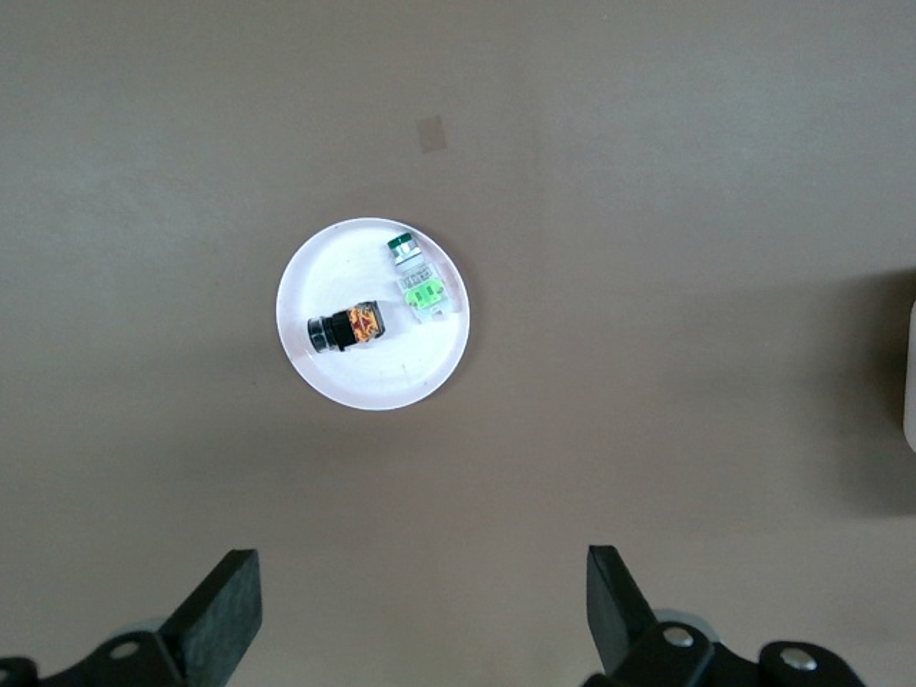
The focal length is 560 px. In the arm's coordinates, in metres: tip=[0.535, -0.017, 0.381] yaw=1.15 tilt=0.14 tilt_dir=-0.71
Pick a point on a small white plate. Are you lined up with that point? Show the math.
Small white plate: pixel (341, 268)
Where the gripper would land: (467, 327)
Error right in the image ≈ -0.121 m
Error up in the image ≈ 0.058 m
Image right, in the arm's axes = (cos(yaw), sin(yaw)) = (cos(1.15), sin(1.15)) = (0.408, 0.913)
Image up, in the arm's axes = (-sin(yaw), cos(yaw)) = (-0.913, 0.408)
Move = error right × image right + error up × image up = -0.121 × (0.408, 0.913) + 0.058 × (-0.913, 0.408) = (-0.102, -0.087) m
New position = tip + move = (0.535, -0.017) + (-0.102, -0.087) = (0.433, -0.104) m
Length of the move = √((-0.102)² + (-0.087)²) = 0.134 m
Lined up (within 0.02 m)? 0.134 ≥ 0.02, so no
